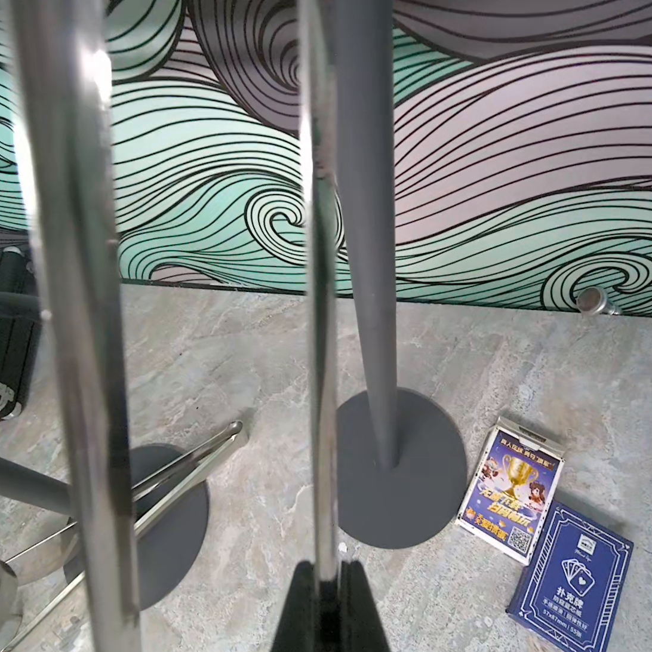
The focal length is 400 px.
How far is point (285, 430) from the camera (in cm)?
41.1
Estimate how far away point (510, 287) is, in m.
0.44
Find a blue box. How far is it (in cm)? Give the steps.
Location: (567, 593)
Opposite edges: (552, 643), (601, 527)
Size in pixels = √((601 − 552)² + (643 − 527)²) = 126 px
Physical size ≈ 9.0 cm
Depth = focal length × physical size ÷ size in pixels = 400 × 9.0 ÷ 126 = 28.6 cm
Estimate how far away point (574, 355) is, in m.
0.40
